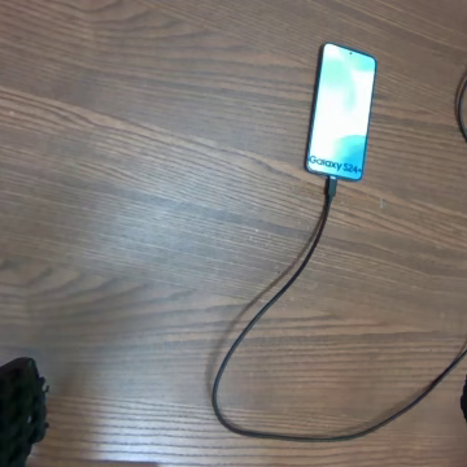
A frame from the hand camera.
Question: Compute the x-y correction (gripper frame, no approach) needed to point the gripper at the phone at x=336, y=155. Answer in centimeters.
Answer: right: 10.6, down: 6.3

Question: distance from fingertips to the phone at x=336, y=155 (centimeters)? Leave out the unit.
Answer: 43.6

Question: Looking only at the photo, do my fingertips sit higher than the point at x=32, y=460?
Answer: yes

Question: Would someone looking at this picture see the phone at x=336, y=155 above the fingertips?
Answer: yes

